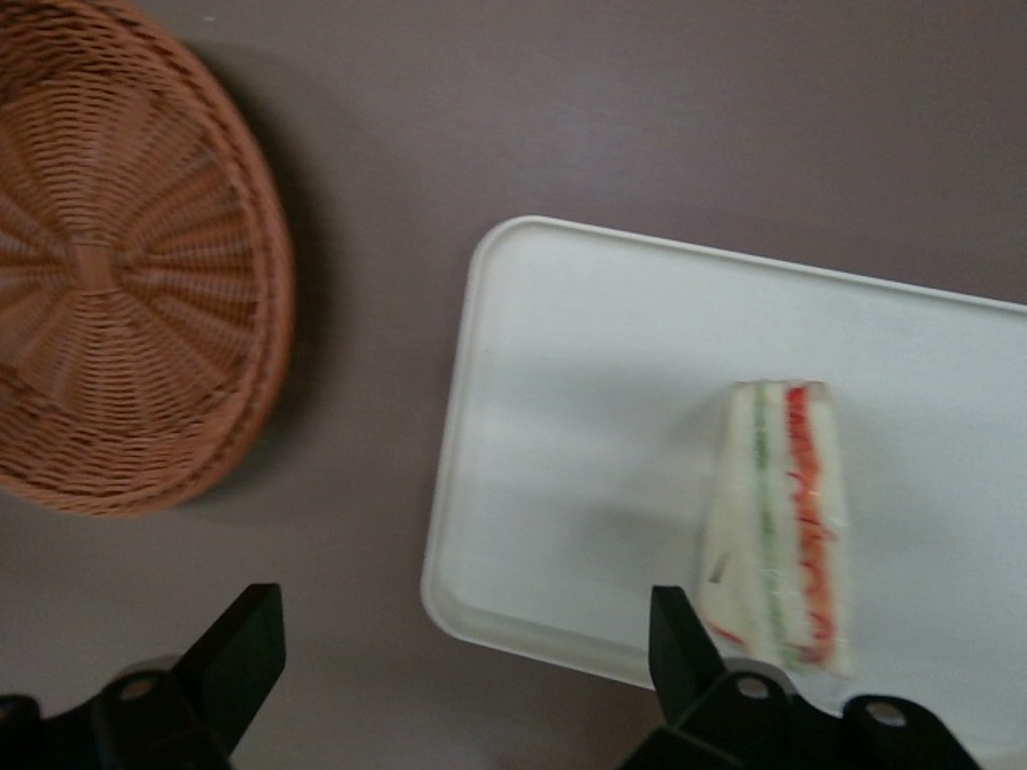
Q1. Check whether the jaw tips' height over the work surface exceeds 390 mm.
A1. no

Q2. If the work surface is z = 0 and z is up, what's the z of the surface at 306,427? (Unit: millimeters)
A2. 0 mm

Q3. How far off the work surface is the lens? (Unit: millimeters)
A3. 349 mm

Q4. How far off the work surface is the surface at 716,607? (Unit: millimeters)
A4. 49 mm

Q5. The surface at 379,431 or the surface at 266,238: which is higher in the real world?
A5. the surface at 266,238

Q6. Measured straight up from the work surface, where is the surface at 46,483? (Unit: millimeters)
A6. 45 mm

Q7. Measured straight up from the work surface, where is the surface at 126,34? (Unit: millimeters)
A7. 58 mm

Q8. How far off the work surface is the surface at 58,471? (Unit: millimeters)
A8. 38 mm

